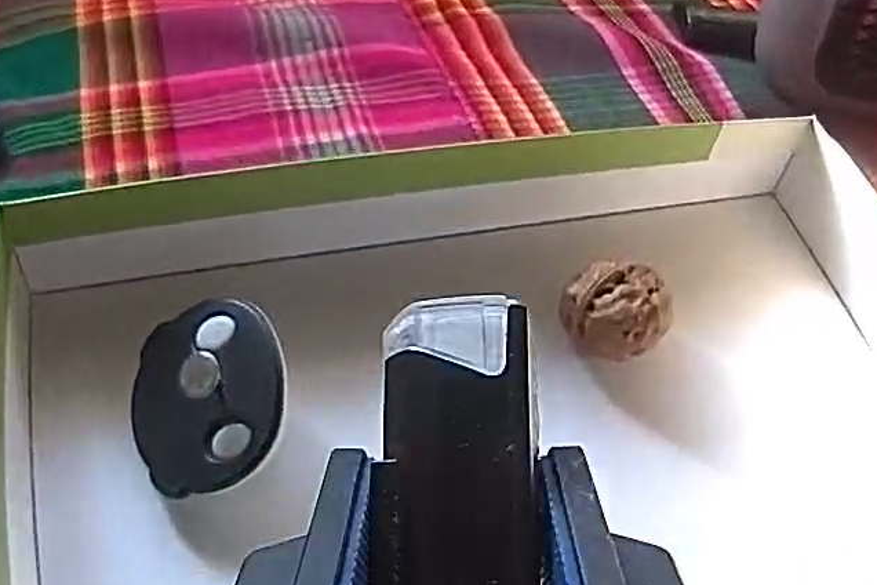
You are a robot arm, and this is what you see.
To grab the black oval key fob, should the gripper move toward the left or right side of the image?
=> Left
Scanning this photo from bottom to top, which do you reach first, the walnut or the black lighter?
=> The black lighter
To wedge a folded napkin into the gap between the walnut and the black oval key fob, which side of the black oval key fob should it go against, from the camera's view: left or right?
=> Right
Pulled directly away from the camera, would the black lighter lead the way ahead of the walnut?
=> No
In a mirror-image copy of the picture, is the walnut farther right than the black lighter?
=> No
